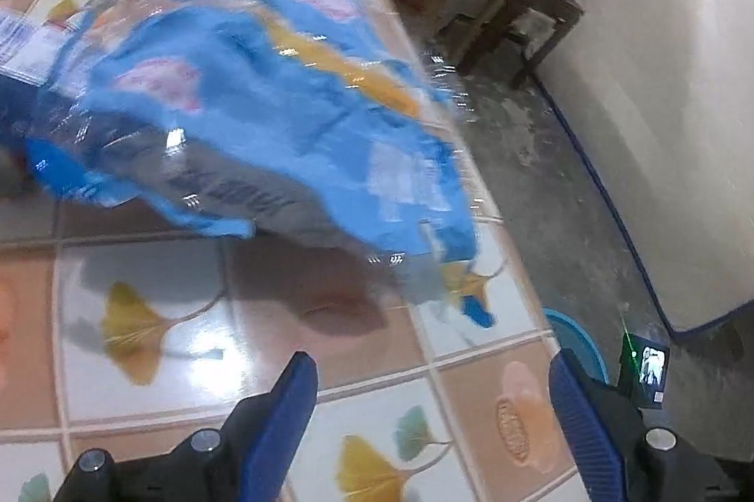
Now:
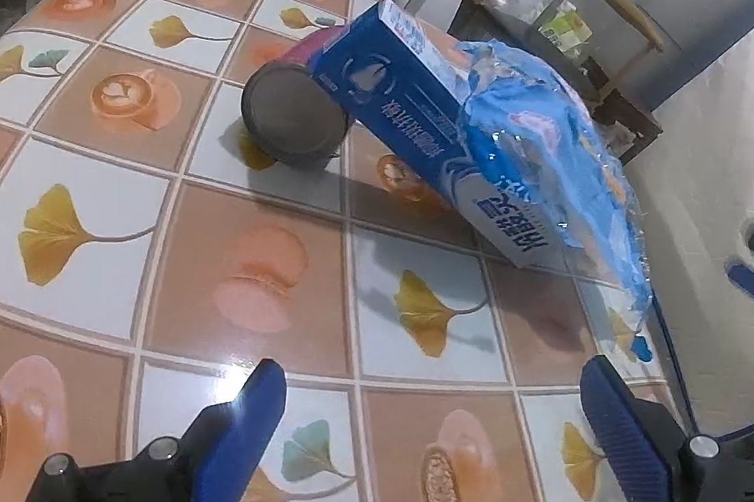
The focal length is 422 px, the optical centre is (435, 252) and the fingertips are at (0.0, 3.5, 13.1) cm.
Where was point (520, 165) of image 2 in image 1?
[83, 157]
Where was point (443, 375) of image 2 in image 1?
[158, 405]
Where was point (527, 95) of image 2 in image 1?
[160, 34]
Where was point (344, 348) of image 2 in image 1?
[51, 394]
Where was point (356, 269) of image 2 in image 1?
[62, 300]
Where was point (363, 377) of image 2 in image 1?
[70, 423]
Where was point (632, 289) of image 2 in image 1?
[427, 239]
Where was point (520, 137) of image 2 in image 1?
[100, 112]
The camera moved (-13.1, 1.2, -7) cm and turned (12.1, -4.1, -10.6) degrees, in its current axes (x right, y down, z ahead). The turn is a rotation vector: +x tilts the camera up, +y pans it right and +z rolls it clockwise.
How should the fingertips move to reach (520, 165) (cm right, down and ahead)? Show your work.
In image 1: (83, 157)
Lens distortion: too large to triangulate
Depth ~ 18.2 cm
Right of the camera ~ 3.8 cm
Down from the camera ~ -3.9 cm
Offset = (right, down, depth) - fingertips = (3.8, -3.9, 18.2) - (0.0, 3.5, 13.1) = (3.8, -7.4, 5.1) cm
If I closed now, would that point be between the fingertips? no
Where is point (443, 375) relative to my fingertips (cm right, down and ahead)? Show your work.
In image 1: (158, 405)
Lens distortion: too large to triangulate
Depth ~ 20.9 cm
Right of the camera ~ 0.4 cm
Down from the camera ~ 6.3 cm
Offset = (right, down, depth) - fingertips = (0.4, 6.3, 20.9) - (0.0, 3.5, 13.1) = (0.4, 2.8, 7.8) cm
If I closed now, would that point be between the fingertips? no
